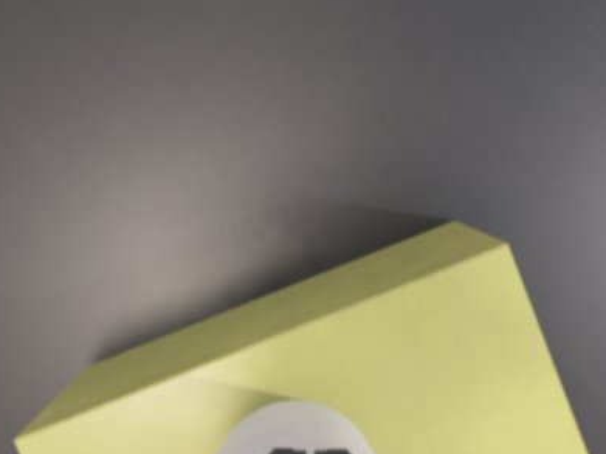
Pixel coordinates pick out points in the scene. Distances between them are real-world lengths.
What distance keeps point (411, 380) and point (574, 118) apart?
13.5 centimetres

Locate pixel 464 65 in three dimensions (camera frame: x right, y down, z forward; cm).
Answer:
(6.4, -6.4, 28.0)

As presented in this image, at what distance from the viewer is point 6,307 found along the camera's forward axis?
289mm

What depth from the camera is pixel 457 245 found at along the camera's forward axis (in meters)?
0.237

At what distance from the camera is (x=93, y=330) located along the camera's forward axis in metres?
0.290

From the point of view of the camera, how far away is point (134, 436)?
0.218 m

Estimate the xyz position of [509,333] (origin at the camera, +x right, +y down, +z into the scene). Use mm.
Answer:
(62, 32, 215)

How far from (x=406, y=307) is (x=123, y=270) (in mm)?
126

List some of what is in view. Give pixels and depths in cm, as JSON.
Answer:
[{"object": "box", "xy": [364, 355], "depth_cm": 21.5}]

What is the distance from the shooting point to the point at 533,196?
28.5 cm

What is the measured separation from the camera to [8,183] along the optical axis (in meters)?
0.284

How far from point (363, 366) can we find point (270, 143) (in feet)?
0.344

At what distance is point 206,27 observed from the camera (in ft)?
0.911

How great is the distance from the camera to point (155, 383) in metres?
0.217
